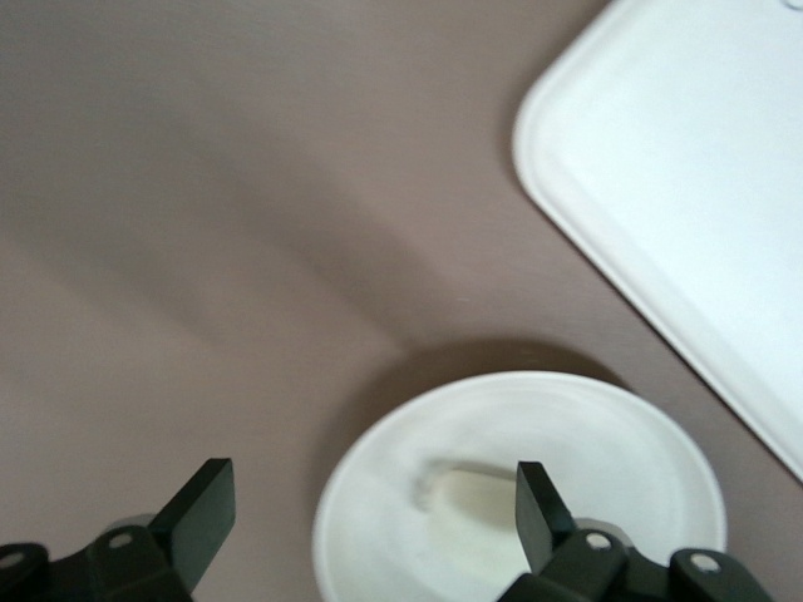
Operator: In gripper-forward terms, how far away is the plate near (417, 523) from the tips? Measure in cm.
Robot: roughly 9.4 centimetres
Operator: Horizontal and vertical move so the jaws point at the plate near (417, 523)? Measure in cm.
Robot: 1.7 centimetres to the right, 6.4 centimetres down
